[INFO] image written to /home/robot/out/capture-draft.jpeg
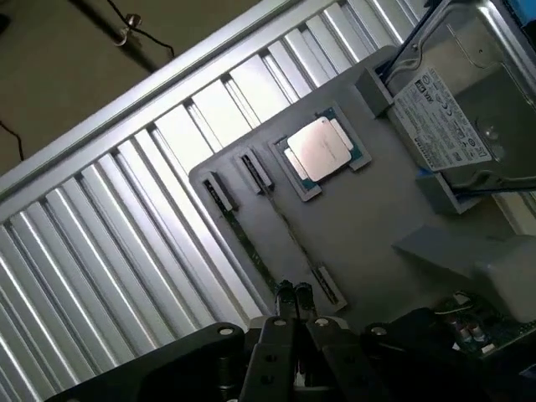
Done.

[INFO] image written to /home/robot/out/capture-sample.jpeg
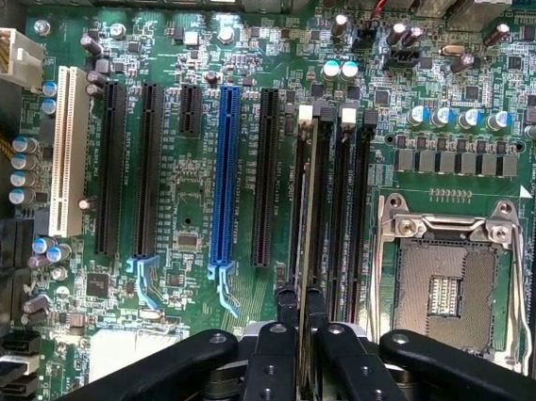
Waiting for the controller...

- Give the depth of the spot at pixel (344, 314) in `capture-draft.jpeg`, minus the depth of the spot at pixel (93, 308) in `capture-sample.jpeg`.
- 7.4 centimetres.
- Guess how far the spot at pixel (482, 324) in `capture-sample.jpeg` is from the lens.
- 18.8 centimetres.
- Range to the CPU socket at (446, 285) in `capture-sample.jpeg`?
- 18.8 centimetres.
